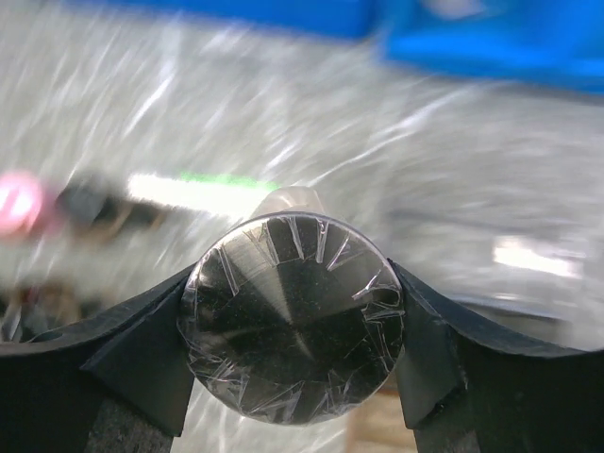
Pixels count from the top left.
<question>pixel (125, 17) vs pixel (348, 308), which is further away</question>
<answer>It would be pixel (125, 17).</answer>
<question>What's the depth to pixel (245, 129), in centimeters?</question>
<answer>Close to 38.9cm.</answer>
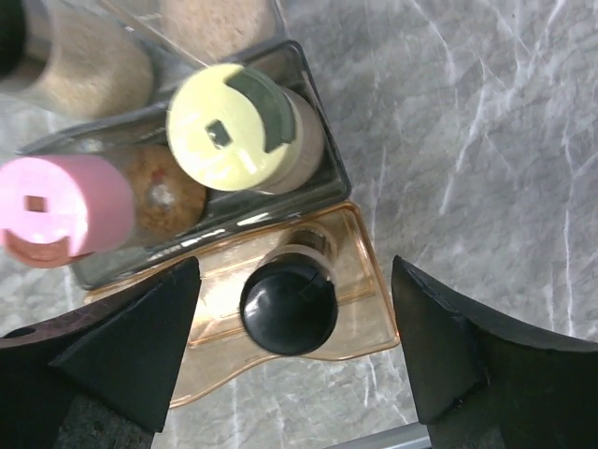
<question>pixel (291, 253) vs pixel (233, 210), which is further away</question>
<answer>It would be pixel (233, 210).</answer>
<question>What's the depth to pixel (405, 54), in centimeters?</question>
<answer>Close to 22.7cm.</answer>
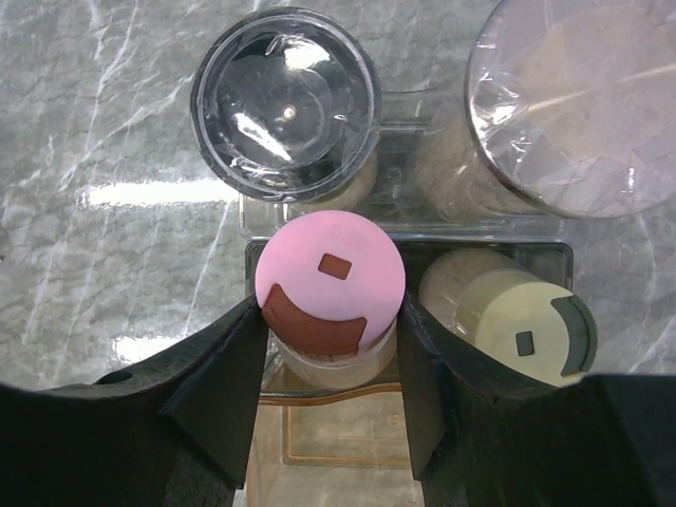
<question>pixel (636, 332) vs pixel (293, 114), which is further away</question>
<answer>It would be pixel (636, 332).</answer>
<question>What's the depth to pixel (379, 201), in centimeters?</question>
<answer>Close to 26.6cm.</answer>
